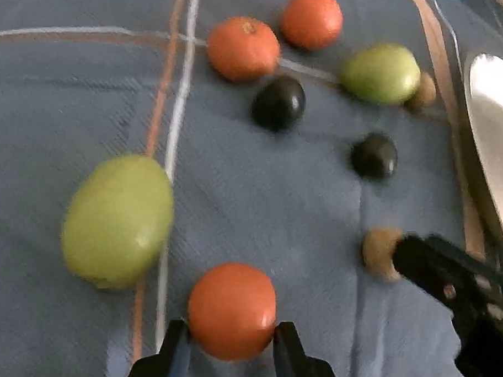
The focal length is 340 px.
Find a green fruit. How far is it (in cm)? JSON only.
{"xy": [118, 219], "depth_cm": 11.2}
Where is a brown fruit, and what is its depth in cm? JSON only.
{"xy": [379, 244], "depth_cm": 15.5}
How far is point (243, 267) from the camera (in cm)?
12.6
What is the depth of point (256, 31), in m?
0.147
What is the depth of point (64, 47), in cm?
14.9
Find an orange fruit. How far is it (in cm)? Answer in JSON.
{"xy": [241, 45], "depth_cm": 14.6}
